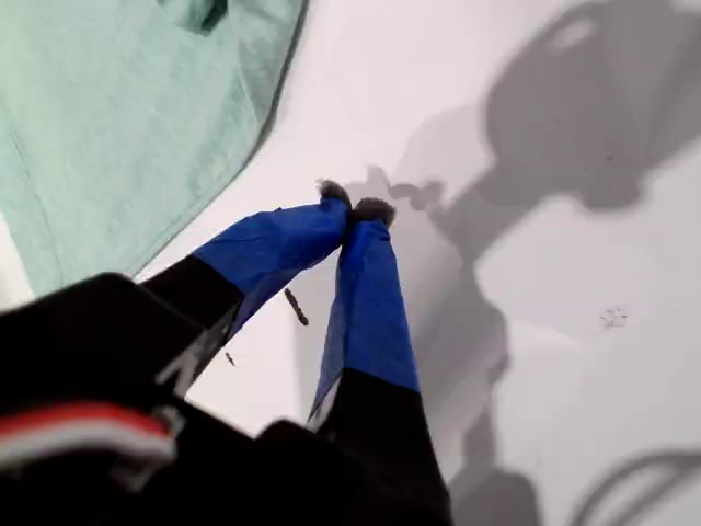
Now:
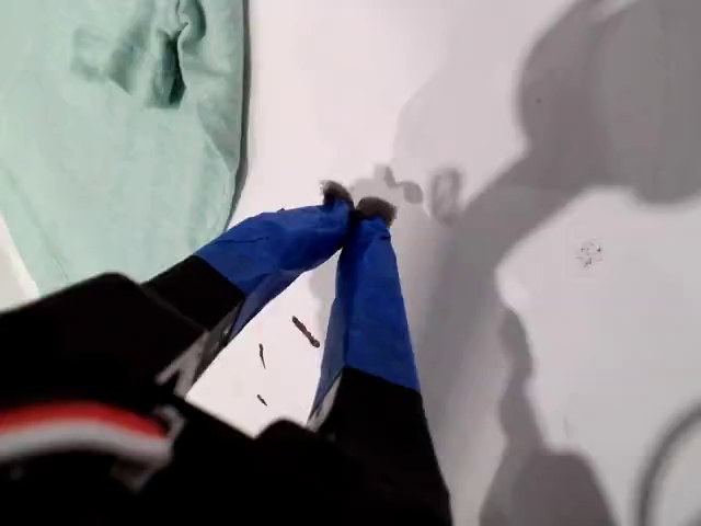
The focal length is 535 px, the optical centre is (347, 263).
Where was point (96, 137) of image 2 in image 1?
[99, 33]
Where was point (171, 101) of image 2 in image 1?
[204, 25]
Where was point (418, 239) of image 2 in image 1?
[446, 257]
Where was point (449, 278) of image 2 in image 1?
[467, 303]
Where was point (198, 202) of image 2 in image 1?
[210, 144]
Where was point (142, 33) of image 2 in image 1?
out of view
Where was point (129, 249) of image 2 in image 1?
[113, 166]
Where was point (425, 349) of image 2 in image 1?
[422, 358]
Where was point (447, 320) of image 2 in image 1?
[453, 340]
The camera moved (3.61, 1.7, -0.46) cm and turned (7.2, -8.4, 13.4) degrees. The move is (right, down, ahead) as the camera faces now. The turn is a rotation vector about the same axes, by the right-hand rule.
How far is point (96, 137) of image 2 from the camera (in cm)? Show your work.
Match in image 1: (99, 33)
Lens distortion: small
Corrected for the turn = (99, 33) rotated by (-7.2, 8.4, -13.4) degrees = (162, 167)
Shift in x = 162 - 96 = 66 px
Pixels from centre = 162 - 347 = -185 px
Depth = (focal length · move right - pixels from centre · move ahead) / shift = (535 · 3.61 - (-185) · (-0.46)) / 66 = (1931.35 - 85.1) / 66 = 1846.25 / 66 = 28.0 cm
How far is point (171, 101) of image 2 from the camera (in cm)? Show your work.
Match in image 1: (204, 25)
Lens distortion: small
Corrected for the turn = (204, 25) rotated by (-7.2, 8.4, -13.4) degrees = (249, 135)
Shift in x = 249 - 171 = 78 px
Pixels from centre = 249 - 347 = -98 px
Depth = (focal length · move right - pixels from centre · move ahead) / shift = (535 · 3.61 - (-98) · (-0.46)) / 78 = (1931.35 - 45.08) / 78 = 1886.27 / 78 = 24.2 cm
